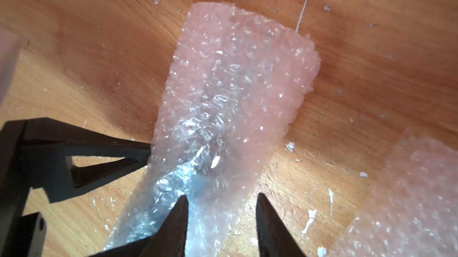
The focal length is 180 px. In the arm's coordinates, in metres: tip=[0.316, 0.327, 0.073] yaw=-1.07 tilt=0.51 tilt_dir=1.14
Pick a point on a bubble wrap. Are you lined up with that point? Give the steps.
Bubble wrap: pixel (415, 223)
Where the gripper would land: (245, 163)
Error right in the picture ≈ 0.114 m
Error up in the picture ≈ -0.023 m
Picture right, in the arm's axes = (cos(yaw), sin(yaw)) = (cos(-1.07), sin(-1.07)) = (0.480, -0.877)
Picture up, in the arm's axes = (-sin(yaw), cos(yaw)) = (0.877, 0.480)
Move = error right · picture right + error up · picture up = 0.114 · (0.480, -0.877) + (-0.023) · (0.877, 0.480) = (0.035, -0.111) m
Target = tip + move = (0.316, 0.327) + (0.035, -0.111) = (0.351, 0.216) m
Length of the move = √(0.035² + (-0.111)²) = 0.116 m
Lined up (within 0.02 m)? 0.116 ≥ 0.02, so no
